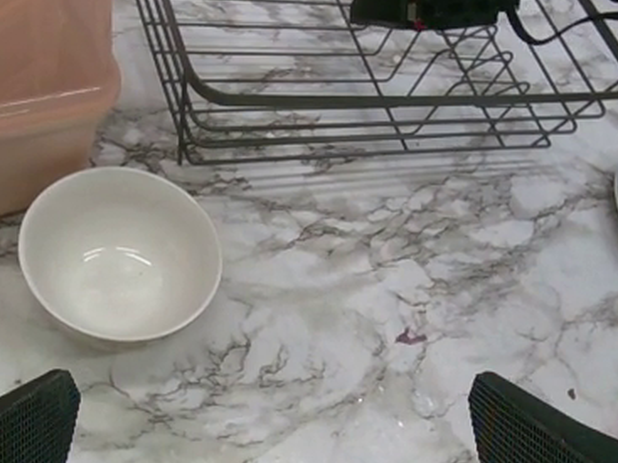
Prompt: The small white bowl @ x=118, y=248 sideways from the fingers: how far?
(1) 0.114 m to the left
(2) 0.114 m to the right
Response: (1)

Prompt: Tool tip moves 0.33 m along its heading. Still short of the small white bowl afterwards?
(1) Yes
(2) No
Response: (2)

